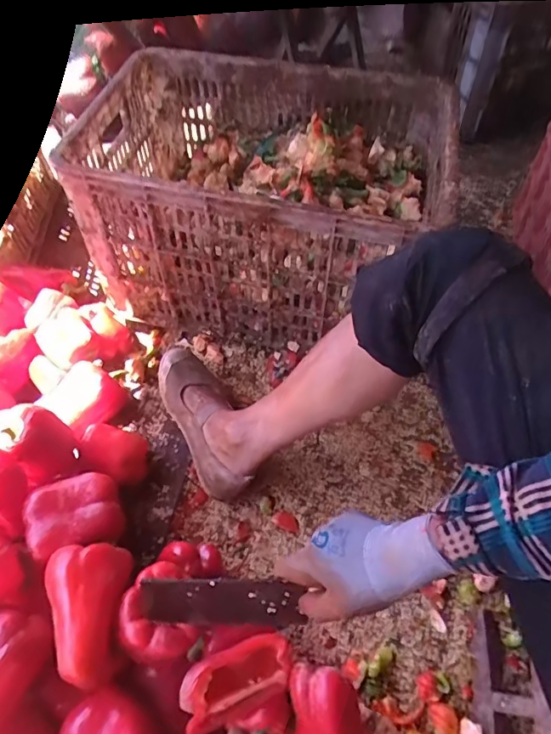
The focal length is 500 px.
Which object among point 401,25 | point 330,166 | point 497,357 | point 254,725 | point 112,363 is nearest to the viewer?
point 497,357

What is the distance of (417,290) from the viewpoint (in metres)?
0.442

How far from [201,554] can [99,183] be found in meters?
0.471

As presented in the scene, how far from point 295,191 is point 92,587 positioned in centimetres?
56.5

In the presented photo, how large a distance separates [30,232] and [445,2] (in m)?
0.847

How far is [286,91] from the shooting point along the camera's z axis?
0.784 metres

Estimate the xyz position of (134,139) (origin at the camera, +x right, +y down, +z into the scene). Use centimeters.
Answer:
(-22.9, -37.1, 82.1)

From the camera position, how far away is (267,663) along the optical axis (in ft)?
1.745

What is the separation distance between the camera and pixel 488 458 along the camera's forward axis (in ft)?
1.411

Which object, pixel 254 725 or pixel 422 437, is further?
pixel 422 437

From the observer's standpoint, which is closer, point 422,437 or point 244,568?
point 244,568

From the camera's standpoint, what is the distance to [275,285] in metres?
0.720

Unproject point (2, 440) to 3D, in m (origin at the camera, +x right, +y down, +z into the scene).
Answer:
(-0.329, 0.089, 0.609)

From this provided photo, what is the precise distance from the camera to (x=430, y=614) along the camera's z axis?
24.92 inches

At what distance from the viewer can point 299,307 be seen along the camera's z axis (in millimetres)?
746

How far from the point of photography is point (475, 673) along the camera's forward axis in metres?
0.589

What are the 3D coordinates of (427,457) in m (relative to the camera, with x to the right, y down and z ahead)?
(0.227, 0.136, 0.754)

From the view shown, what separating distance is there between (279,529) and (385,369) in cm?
31.1

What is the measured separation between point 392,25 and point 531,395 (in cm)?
87.9

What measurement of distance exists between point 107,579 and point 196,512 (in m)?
0.208

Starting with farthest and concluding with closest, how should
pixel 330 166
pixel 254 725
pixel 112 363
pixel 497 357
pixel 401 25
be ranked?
pixel 401 25
pixel 112 363
pixel 330 166
pixel 254 725
pixel 497 357

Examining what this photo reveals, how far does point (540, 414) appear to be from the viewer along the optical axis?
414 millimetres

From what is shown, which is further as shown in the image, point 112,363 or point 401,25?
point 401,25
